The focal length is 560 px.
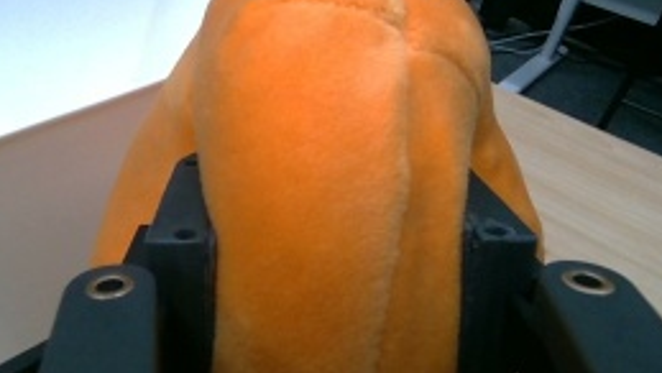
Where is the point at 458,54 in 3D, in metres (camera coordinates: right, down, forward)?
(0.018, -0.019, 0.081)

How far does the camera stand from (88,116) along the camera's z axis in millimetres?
175

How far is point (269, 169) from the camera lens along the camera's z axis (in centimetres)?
6.9

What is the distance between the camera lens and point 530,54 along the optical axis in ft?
6.746

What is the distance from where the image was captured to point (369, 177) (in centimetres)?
6.9

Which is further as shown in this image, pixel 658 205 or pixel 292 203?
pixel 658 205

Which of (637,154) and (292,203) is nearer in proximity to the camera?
(292,203)

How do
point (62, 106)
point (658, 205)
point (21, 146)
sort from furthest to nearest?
point (658, 205) > point (62, 106) > point (21, 146)

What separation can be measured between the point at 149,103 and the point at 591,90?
6.477 ft

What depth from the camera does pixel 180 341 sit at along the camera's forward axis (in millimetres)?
73

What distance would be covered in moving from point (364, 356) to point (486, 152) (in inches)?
1.77

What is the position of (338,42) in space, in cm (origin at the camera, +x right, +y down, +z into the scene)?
(0.1, -1.9, 7.2)

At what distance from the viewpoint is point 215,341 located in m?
0.074

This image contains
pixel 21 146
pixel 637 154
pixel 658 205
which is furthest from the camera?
pixel 637 154

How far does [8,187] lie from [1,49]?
0.636 feet

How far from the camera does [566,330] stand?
0.066 metres

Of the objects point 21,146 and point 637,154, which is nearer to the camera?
point 21,146

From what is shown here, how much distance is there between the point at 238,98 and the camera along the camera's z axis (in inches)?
2.80

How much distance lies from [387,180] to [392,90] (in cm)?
1.2

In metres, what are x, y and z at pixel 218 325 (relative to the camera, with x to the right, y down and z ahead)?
(-0.015, 0.018, 0.073)

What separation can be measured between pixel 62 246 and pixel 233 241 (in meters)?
0.160

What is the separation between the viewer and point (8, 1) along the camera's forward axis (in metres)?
0.302
